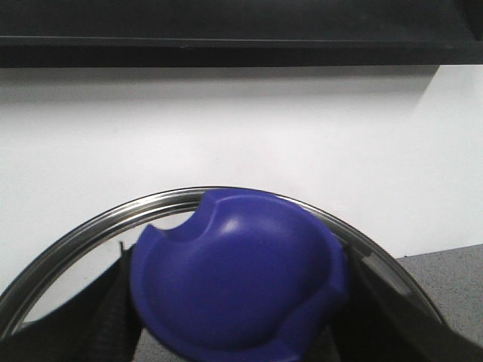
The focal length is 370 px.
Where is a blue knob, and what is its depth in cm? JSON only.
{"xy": [240, 284], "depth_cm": 10.6}
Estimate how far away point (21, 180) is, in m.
0.356
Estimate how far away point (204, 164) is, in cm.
40.4
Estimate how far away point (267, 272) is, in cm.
10.9
